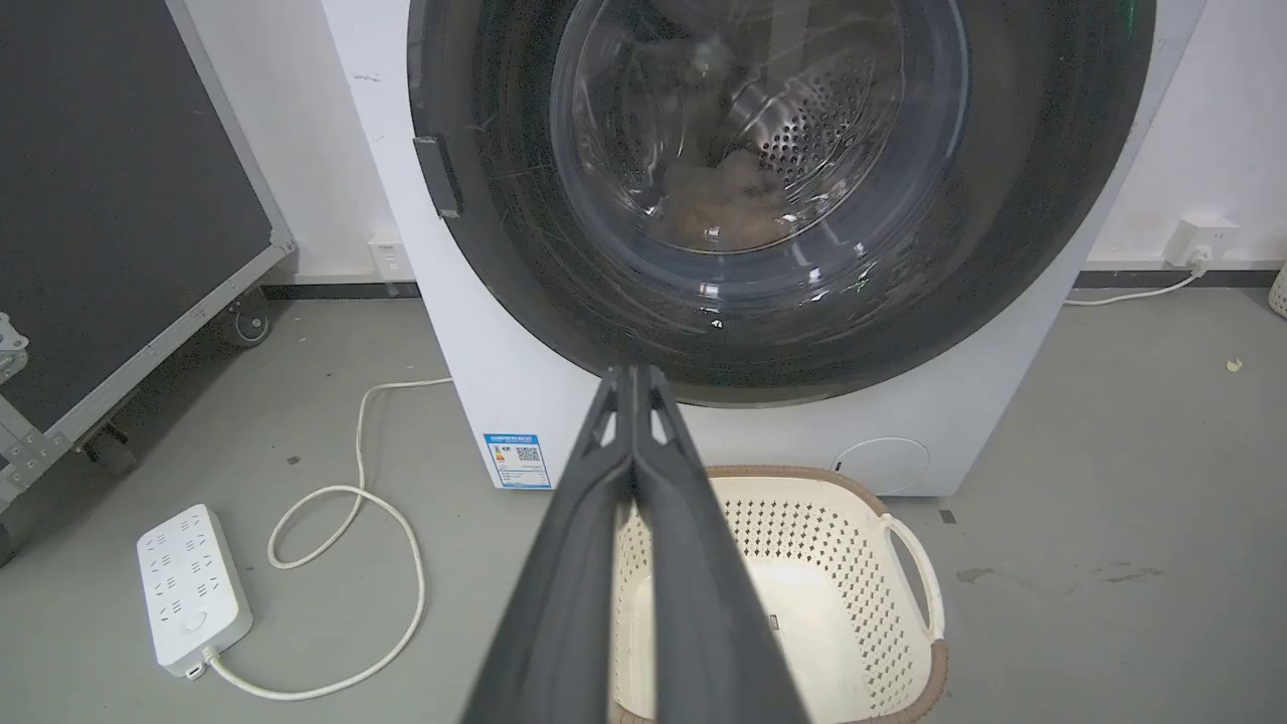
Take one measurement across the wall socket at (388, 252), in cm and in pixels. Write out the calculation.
Actual span ≈ 10.2 cm
Opposite edges: (382, 235), (400, 280)
Apparent span = √((400 − 382)² + (280 − 235)²) = 48 px
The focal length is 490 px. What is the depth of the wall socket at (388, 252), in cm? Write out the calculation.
Distance from the camera = focal length × actual span / apparent span = 490 × 10.2 / 48 = 104.1 cm
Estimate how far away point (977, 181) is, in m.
0.34
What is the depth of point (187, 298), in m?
0.82
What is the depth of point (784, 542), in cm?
57.4
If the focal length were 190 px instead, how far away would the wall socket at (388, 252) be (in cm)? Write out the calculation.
Distance from the camera = focal length × actual span / apparent span = 190 × 10.2 / 48 = 40.4 cm
